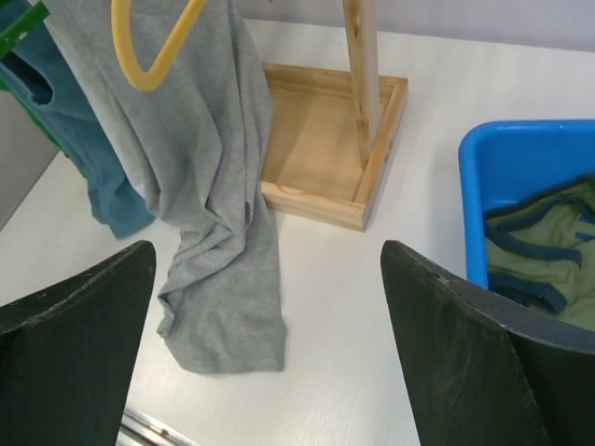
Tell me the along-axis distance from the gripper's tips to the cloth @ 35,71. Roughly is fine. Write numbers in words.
twelve inches
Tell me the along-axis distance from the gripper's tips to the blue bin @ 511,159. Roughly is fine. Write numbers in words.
ten inches
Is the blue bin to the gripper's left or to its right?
right
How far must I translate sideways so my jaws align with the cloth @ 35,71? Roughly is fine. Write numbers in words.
left by ten inches
